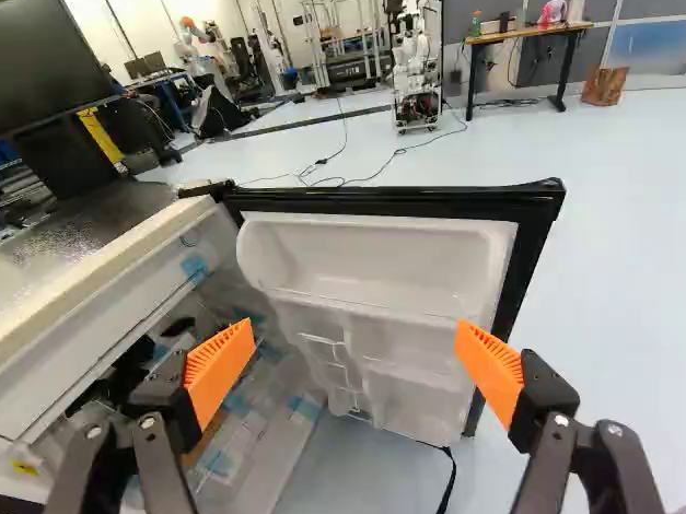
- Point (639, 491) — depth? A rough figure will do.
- Around 7cm.
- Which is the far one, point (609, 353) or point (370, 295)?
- Point (609, 353) is further.
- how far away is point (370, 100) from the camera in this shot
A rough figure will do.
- Around 481cm.
